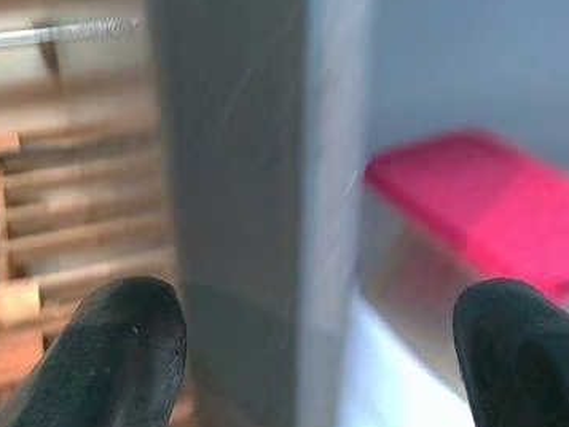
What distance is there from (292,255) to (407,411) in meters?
0.152

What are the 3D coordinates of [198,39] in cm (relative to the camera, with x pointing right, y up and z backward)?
(-1.0, 2.1, -7.9)

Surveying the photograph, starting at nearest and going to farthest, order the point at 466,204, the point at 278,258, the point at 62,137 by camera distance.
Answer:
the point at 278,258 < the point at 466,204 < the point at 62,137

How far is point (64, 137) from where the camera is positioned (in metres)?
0.499

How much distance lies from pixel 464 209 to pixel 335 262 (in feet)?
0.401

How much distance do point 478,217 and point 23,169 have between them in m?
0.369

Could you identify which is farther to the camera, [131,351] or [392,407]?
[392,407]

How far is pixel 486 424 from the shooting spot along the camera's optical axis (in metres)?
0.089

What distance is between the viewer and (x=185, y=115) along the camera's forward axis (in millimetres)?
84

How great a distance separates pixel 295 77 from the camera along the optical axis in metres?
0.085

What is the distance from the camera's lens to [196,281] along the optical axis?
0.310ft

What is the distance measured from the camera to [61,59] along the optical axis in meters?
0.485

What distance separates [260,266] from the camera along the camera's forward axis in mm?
98

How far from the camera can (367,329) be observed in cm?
26.1

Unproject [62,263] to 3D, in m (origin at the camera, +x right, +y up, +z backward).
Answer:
(-0.130, -0.030, -0.374)

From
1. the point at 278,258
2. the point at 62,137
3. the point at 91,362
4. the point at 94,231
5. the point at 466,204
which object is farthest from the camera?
the point at 62,137

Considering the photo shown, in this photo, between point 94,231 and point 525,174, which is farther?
point 94,231

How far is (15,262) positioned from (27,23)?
0.632 ft

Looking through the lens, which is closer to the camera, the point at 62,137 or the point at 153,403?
the point at 153,403

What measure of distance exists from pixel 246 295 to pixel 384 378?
0.156 meters

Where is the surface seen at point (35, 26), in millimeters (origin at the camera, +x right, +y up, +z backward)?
(-181, 136, -471)

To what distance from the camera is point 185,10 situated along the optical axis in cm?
7.7
